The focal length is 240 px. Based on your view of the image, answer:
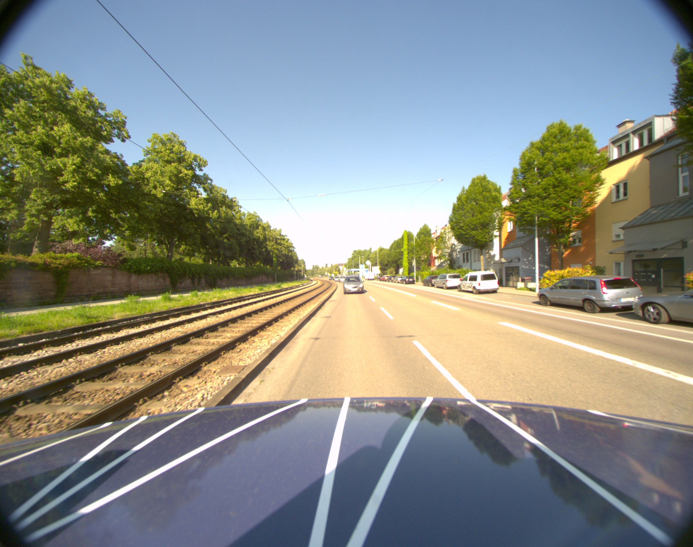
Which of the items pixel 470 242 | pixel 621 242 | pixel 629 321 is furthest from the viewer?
pixel 470 242

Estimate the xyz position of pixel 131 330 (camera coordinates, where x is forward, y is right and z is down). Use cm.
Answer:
(805, -715, 179)

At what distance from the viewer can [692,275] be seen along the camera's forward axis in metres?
10.2

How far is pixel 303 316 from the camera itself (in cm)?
1013

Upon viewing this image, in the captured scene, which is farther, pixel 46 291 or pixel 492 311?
pixel 46 291

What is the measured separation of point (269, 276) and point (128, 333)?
1719 inches

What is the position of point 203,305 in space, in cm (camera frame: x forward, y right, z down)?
(1332, -792, 161)

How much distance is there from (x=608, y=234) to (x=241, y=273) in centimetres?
3888

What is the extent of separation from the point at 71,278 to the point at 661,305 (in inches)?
1023

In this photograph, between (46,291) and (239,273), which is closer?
(46,291)

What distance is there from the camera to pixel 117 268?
52.6 ft

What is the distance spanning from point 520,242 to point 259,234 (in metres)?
44.2

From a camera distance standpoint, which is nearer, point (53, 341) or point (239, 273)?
point (53, 341)

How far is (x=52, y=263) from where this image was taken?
1247cm

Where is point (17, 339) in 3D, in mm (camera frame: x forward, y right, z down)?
(6087, -8270, 1572)

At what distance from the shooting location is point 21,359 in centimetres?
535

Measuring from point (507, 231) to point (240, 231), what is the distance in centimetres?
3793

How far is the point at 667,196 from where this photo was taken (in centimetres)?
1316

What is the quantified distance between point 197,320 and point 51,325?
3838 mm

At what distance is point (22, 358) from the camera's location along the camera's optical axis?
536cm

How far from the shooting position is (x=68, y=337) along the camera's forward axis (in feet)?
22.6

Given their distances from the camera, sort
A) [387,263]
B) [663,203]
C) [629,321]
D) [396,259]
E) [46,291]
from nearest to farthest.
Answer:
[629,321] < [46,291] < [663,203] < [396,259] < [387,263]

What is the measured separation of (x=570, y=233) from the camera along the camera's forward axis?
17.5 m
